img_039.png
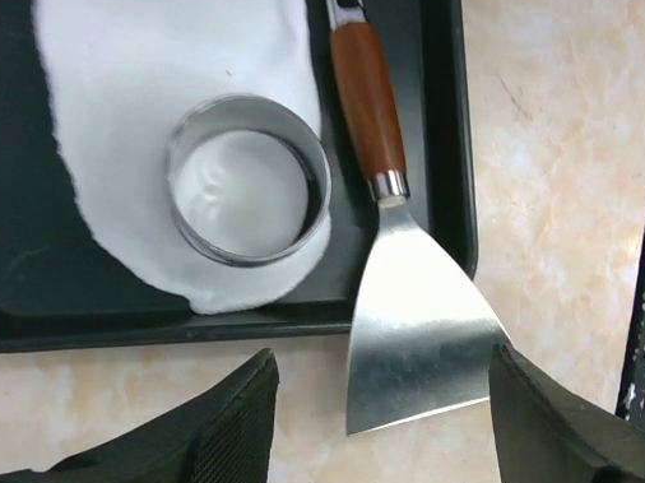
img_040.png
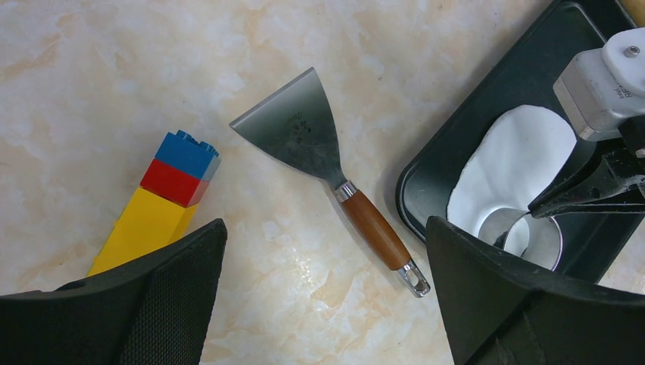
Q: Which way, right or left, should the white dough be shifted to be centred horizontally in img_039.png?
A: right
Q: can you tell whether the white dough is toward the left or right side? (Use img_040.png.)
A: right
